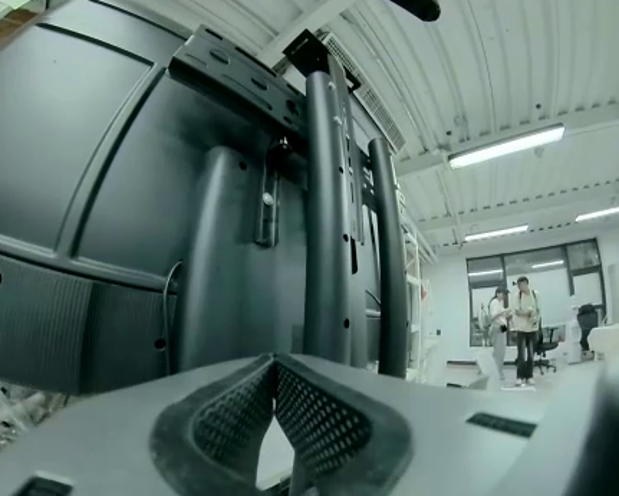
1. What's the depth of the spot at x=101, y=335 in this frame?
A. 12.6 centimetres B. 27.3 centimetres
A.
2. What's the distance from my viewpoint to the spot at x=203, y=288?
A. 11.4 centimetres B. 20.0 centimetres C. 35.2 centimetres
B.
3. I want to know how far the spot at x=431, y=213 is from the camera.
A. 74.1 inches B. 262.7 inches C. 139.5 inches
C.
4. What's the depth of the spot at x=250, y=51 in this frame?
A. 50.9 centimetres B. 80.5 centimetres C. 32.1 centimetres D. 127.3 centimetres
D.
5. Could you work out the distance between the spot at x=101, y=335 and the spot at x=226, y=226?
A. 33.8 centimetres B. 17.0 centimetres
B.
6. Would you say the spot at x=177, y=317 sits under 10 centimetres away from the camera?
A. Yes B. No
B.
